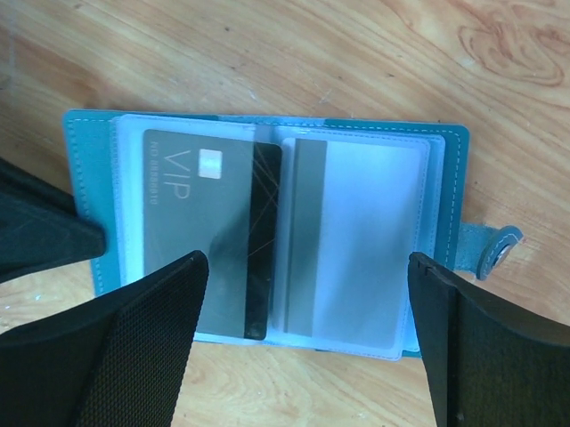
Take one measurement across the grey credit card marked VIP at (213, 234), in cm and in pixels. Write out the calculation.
Actual size ≈ 5.2 cm
Edge pixels: (143, 229), (272, 239)
Size in pixels = √((272 − 143)² + (239 − 229)²) = 129 px
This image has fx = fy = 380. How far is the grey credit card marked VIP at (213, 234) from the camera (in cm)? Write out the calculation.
Depth = focal length × actual size ÷ size in pixels = 380 × 5.2 ÷ 129 = 15.3 cm
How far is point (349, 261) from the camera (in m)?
0.155
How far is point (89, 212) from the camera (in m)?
0.155
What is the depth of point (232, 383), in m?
0.187
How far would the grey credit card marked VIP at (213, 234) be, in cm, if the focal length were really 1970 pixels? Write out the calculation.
Depth = focal length × actual size ÷ size in pixels = 1970 × 5.2 ÷ 129 = 79.4 cm
